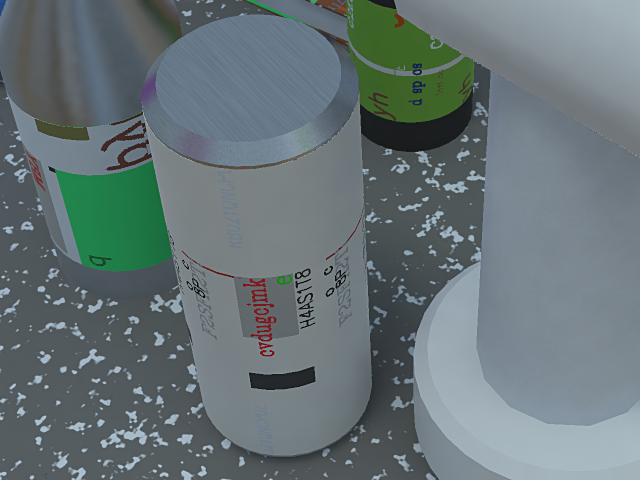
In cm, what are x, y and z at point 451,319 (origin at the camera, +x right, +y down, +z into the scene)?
(3.9, 2.3, 41.0)

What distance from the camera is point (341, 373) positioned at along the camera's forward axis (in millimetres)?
398

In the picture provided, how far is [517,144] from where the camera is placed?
316 millimetres

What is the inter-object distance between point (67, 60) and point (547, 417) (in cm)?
16.6

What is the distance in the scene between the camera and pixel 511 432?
0.383 m

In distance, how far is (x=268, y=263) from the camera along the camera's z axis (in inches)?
13.75

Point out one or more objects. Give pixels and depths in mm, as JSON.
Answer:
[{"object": "can", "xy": [266, 226], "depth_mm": 339}]

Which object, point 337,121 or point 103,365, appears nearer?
point 337,121

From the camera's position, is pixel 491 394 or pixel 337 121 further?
pixel 491 394

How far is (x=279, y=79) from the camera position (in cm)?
33.5

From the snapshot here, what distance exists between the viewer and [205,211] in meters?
0.338

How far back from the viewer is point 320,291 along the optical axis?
365mm

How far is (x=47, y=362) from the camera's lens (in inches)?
17.75

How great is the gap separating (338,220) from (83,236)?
0.123 metres

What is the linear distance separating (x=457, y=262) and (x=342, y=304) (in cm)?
10.1

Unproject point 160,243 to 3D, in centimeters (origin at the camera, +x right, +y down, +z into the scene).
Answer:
(-5.1, 0.1, 45.0)

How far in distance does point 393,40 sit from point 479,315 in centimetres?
11.8
